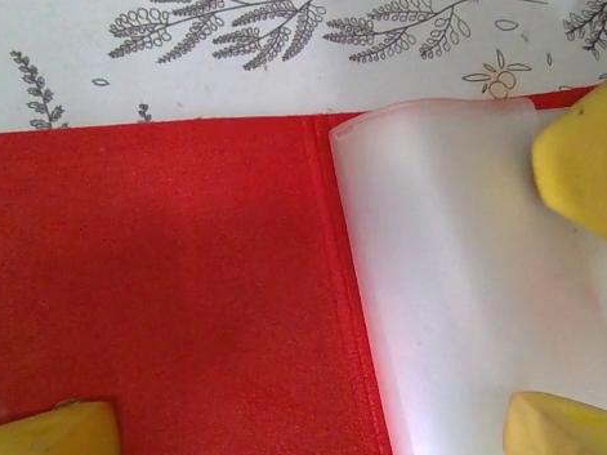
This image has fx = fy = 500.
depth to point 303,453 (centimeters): 10.0
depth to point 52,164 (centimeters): 10.2
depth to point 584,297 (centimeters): 11.7
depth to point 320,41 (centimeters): 12.0
